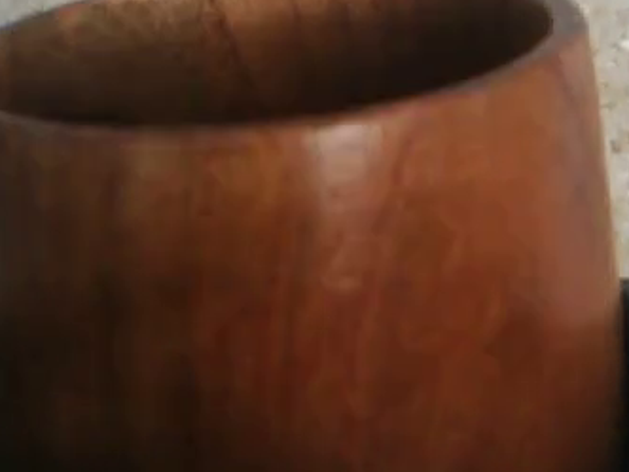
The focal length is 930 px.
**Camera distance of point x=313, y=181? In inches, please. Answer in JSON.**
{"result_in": 2.7}

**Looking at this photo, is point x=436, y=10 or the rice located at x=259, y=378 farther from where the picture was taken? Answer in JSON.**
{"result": null}

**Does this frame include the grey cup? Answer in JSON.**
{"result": false}

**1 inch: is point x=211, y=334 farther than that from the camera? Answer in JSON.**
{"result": true}

